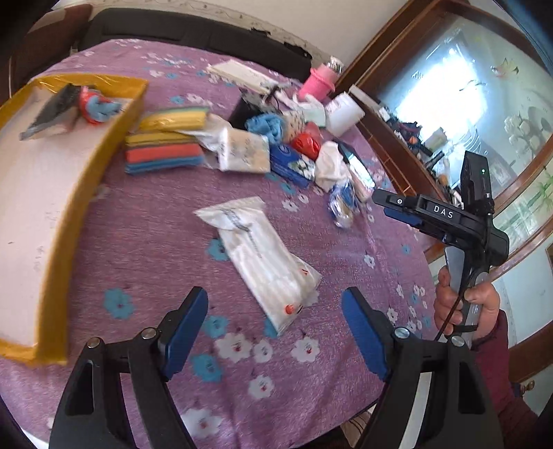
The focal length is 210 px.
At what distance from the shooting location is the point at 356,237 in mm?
294

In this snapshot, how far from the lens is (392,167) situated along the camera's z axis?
0.970 metres

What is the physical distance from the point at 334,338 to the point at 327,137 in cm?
43.8

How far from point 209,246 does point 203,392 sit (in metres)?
0.113

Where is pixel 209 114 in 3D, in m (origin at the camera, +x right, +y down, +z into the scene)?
(-0.082, -0.147, 0.227)

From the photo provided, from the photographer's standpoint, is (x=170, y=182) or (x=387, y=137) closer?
(x=170, y=182)

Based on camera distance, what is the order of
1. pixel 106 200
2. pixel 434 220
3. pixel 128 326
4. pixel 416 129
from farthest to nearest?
pixel 416 129 > pixel 434 220 > pixel 106 200 > pixel 128 326

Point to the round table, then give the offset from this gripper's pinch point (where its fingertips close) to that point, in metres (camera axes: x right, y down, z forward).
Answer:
(145,242), offset (-0.099, -0.027, 0.010)

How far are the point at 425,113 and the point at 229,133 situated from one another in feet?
4.792

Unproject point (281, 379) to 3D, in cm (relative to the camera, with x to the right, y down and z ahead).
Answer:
(0.5, 11.1, 13.3)

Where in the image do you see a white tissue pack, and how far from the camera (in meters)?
(263, 256), 0.173 meters

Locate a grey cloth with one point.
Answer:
[52, 111]

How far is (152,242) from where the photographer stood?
14.3 centimetres

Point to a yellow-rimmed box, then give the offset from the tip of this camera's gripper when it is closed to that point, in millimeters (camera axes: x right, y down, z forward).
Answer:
(100, 155), offset (-137, -95, -14)

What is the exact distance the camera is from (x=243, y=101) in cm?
25.1

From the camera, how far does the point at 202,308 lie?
10.4 centimetres

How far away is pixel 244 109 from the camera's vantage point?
0.257 metres

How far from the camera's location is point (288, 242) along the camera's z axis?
0.218 metres

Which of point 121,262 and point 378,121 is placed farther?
point 378,121

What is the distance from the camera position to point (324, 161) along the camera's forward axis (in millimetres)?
310

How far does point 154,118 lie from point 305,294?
0.239 metres
